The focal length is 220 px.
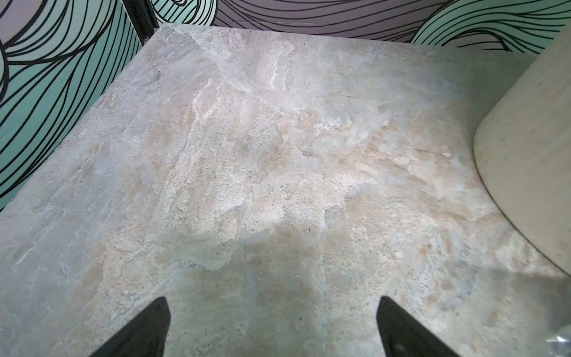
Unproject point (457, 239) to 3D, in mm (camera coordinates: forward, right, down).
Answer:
(178, 136, 45)

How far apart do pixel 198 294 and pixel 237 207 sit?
0.07 meters

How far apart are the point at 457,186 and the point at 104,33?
47.7 cm

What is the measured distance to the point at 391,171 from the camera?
0.21 meters

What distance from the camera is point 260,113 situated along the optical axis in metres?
0.24

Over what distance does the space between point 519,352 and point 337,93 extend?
9.82 inches

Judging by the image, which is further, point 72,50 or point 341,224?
point 72,50

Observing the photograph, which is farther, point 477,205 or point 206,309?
point 477,205

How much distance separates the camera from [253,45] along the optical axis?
0.32 m

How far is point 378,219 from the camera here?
183 mm

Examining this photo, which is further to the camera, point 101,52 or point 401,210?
point 101,52

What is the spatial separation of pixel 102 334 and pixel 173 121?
182 mm

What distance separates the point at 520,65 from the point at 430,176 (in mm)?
266

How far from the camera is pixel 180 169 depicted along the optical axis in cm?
19.7

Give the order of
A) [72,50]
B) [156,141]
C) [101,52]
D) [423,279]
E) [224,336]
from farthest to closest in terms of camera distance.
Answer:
1. [101,52]
2. [72,50]
3. [156,141]
4. [423,279]
5. [224,336]

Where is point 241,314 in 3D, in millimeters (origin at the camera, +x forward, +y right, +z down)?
(139, -29, 84)

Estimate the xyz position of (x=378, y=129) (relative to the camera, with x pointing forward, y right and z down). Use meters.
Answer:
(0.240, 0.100, -0.049)

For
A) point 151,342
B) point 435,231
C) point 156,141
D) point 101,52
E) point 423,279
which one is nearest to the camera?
point 151,342

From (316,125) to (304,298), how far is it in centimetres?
15.9

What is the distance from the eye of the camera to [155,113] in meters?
0.23

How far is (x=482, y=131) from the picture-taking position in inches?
8.90

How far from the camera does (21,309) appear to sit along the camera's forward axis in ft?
0.43

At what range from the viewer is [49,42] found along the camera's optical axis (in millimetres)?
233
